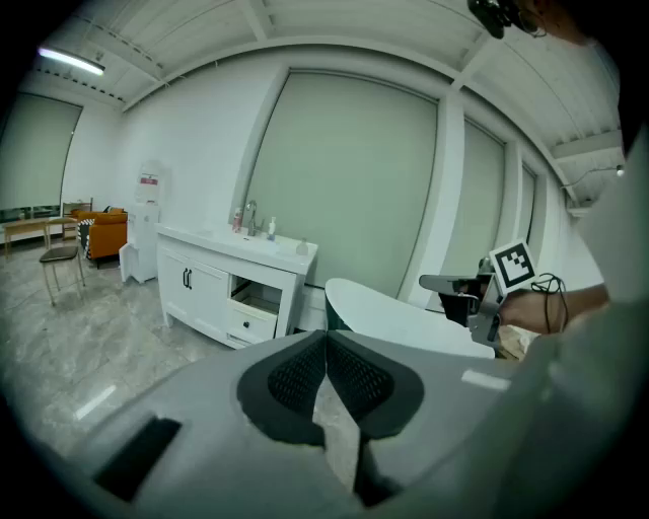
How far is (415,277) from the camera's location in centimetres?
112.9

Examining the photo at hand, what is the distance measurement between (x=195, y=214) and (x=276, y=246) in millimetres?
940

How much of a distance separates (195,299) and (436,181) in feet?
6.442

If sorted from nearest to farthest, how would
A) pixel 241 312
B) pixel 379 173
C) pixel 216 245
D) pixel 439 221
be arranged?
pixel 216 245 → pixel 241 312 → pixel 439 221 → pixel 379 173

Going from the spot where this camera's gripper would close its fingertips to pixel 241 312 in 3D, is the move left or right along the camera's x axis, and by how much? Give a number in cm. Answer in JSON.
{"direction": "left", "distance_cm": 45.1}

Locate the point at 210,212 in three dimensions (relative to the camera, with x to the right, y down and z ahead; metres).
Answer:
(-0.998, -0.397, 1.123)

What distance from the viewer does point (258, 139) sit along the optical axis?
1.106 metres

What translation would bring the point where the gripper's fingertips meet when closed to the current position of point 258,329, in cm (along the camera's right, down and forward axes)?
(-36.8, 33.5, 63.0)

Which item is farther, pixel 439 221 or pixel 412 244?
pixel 412 244

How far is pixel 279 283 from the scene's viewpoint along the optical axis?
684mm

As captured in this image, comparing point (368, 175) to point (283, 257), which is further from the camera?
point (368, 175)

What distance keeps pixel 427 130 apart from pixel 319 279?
1.747 m

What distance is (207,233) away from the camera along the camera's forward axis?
0.938 meters

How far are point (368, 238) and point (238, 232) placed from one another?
102.5 centimetres

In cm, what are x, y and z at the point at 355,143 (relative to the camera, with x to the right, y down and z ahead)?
(25.8, -97.6, 111.3)

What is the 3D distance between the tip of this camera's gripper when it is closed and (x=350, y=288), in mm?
896

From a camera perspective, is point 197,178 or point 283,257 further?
point 197,178

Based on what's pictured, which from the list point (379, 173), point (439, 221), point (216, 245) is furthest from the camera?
point (379, 173)

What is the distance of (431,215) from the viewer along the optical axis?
3.523ft

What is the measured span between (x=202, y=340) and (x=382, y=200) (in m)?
1.770

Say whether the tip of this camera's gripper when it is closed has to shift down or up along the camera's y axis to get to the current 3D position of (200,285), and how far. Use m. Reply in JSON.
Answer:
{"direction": "down", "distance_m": 0.104}

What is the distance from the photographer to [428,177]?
111.3 cm

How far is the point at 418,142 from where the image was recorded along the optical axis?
1065 mm

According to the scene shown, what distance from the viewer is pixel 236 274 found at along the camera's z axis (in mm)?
691

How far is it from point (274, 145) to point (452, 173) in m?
1.552

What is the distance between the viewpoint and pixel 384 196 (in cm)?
116.9

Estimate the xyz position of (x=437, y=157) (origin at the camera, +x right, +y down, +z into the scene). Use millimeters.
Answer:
(1000, -894, 1035)
